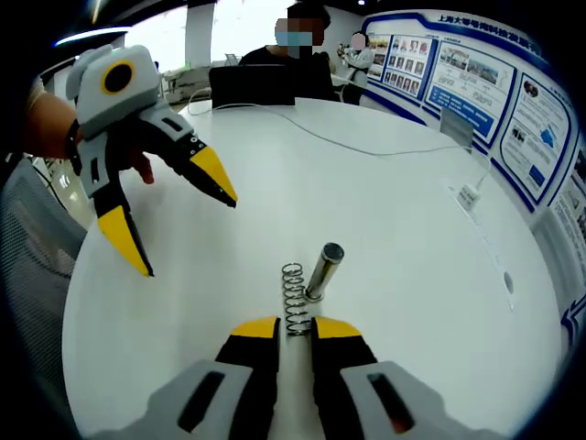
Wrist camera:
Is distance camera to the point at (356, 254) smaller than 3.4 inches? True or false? false
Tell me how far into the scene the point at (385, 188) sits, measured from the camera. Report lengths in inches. 9.3 inches
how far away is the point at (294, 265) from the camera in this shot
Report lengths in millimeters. 151 millimeters
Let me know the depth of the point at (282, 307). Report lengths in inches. 5.0 inches
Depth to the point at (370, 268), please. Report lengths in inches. 6.1 inches
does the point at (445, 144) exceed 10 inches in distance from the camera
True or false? true
